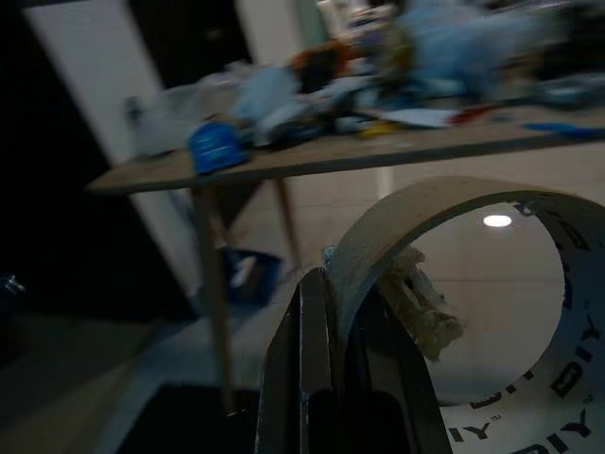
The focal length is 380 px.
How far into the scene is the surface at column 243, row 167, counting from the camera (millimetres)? 554 millimeters
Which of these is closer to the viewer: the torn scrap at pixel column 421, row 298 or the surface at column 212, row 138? The torn scrap at pixel column 421, row 298
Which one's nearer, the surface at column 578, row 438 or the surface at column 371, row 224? The surface at column 371, row 224
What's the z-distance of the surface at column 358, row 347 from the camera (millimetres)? 73 millimeters
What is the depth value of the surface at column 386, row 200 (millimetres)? 100 millimeters
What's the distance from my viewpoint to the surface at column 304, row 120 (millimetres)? 591 millimeters
